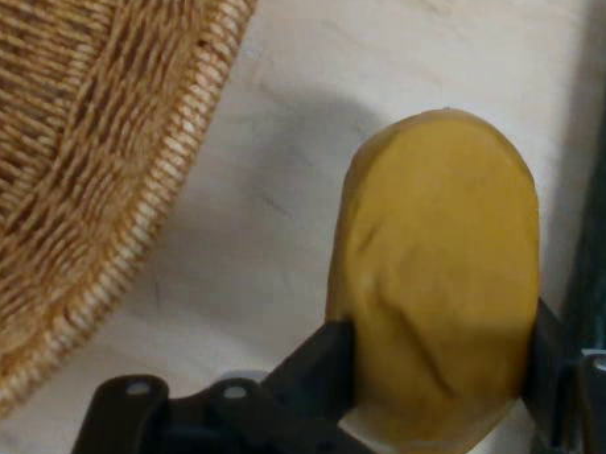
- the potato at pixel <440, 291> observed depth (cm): 17.3
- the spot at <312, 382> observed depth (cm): 15.5
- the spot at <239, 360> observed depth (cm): 25.7
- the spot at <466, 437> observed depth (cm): 18.2
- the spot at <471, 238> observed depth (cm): 17.6
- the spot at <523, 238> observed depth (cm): 17.8
